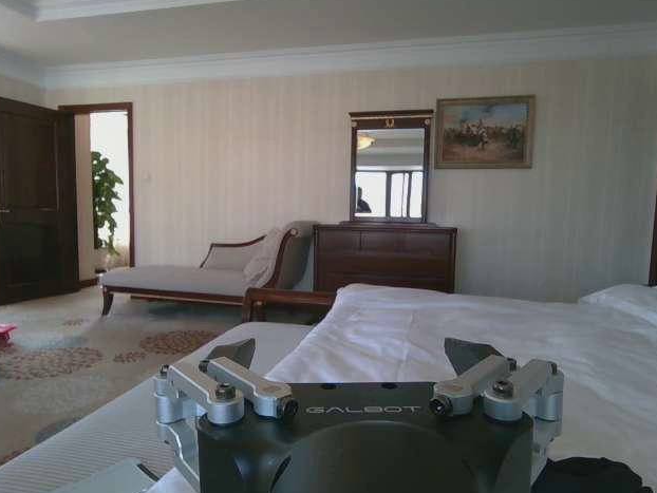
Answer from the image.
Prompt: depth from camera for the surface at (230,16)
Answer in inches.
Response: 125.9 inches

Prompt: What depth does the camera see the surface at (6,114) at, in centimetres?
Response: 394.1 centimetres

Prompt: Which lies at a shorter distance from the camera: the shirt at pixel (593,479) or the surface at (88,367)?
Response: The shirt at pixel (593,479)

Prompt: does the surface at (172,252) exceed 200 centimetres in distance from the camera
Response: Yes

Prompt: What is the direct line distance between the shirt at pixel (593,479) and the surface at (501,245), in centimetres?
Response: 332.2 centimetres

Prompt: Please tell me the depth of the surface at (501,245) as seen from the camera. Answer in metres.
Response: 3.587 metres

